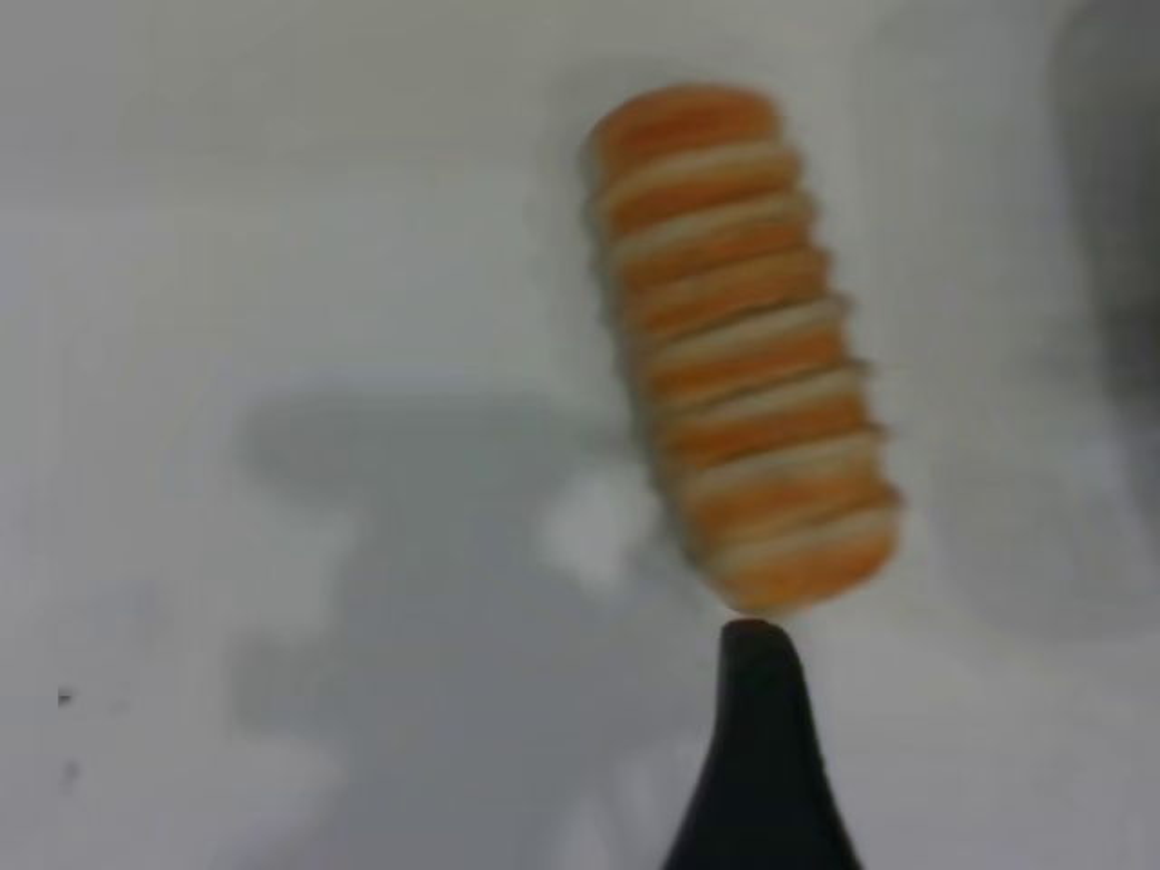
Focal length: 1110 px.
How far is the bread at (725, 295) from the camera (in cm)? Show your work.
True size ≈ 14.9 cm
Edge pixels: (667, 90), (813, 601)
Apparent size = √((813 - 667)² + (601 - 90)²) = 531 px
Distance from the camera = focal length · true size / apparent size = 1110 · 14.9 / 531 = 31.1 cm
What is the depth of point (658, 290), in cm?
30.9
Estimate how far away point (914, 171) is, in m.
0.358
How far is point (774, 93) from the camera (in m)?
0.355
